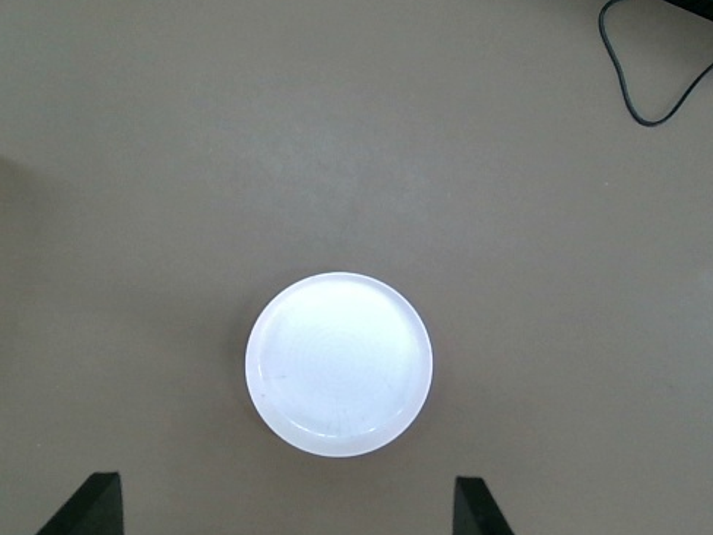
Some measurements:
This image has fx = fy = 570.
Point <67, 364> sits 56 centimetres from the camera.
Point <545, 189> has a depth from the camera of 58 centimetres.
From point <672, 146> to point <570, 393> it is 27 centimetres.
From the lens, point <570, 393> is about 59 centimetres away.
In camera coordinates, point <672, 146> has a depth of 58 centimetres.
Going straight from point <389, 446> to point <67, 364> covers 34 centimetres.
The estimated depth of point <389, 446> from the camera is 58 centimetres.
